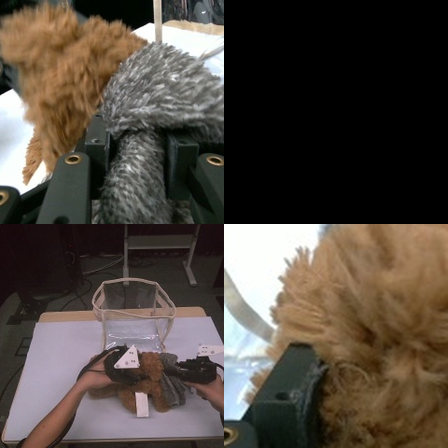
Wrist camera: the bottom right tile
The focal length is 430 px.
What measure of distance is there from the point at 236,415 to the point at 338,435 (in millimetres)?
240

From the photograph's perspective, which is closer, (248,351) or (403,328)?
(403,328)

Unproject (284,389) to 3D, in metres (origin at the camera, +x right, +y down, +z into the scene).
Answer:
(-0.009, 0.010, 0.079)

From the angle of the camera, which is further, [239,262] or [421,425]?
[239,262]

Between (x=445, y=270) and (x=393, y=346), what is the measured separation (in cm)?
1.8

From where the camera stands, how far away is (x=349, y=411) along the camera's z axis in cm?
8.5

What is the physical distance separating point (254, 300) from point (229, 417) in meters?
0.107

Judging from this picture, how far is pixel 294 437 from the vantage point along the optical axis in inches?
2.97

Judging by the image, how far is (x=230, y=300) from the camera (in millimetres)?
248

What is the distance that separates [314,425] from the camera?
0.082 metres

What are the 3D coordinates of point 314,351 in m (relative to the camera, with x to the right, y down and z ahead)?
(-0.004, 0.003, 0.092)

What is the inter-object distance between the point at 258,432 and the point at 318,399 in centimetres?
1.4

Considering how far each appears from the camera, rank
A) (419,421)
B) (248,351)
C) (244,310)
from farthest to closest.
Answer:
(248,351) → (244,310) → (419,421)

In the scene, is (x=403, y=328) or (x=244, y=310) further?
(x=244, y=310)

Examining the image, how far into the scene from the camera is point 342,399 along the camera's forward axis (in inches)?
3.41

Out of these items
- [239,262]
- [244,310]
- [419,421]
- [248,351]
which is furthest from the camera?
[239,262]

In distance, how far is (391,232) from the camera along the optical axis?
9.1 centimetres

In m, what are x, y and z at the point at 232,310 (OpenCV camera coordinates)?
(-0.057, -0.015, 0.254)

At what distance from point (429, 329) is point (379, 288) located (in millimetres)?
13

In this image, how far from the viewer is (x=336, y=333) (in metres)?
0.092

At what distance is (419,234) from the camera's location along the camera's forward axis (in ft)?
0.287

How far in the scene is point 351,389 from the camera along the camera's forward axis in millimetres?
86
